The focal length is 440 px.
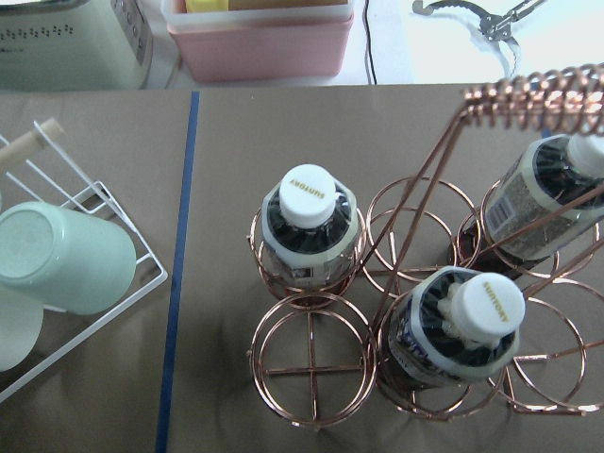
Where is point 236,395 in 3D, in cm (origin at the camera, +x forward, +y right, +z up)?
(37.1, -5.6, -14.1)

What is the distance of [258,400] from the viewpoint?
0.369 metres

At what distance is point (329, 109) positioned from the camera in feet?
1.768

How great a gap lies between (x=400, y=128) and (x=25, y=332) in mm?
421

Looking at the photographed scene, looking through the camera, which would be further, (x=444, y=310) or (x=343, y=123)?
(x=343, y=123)

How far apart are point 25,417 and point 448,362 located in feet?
1.151

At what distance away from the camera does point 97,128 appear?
54.2cm

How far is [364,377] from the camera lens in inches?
14.59

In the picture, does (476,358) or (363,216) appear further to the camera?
(363,216)

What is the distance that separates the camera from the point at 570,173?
26.2 centimetres

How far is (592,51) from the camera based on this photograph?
2.335ft

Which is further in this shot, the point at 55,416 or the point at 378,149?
the point at 378,149

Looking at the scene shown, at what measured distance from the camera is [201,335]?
1.314 ft

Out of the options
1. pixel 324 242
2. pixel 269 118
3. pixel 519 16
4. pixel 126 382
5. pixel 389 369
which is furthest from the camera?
pixel 519 16

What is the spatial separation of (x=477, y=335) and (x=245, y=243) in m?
0.266

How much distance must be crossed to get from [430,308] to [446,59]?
0.588 meters

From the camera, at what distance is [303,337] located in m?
0.397

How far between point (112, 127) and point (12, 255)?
0.298 metres

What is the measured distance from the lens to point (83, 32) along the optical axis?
596mm

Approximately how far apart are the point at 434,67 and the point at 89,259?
61.4cm

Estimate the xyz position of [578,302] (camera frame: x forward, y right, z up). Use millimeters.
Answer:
(398, 252, -67)

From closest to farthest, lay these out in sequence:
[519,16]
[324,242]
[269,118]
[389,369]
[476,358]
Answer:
1. [476,358]
2. [324,242]
3. [389,369]
4. [269,118]
5. [519,16]

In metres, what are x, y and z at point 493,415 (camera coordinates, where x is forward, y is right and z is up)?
(0.354, 0.154, -0.151)
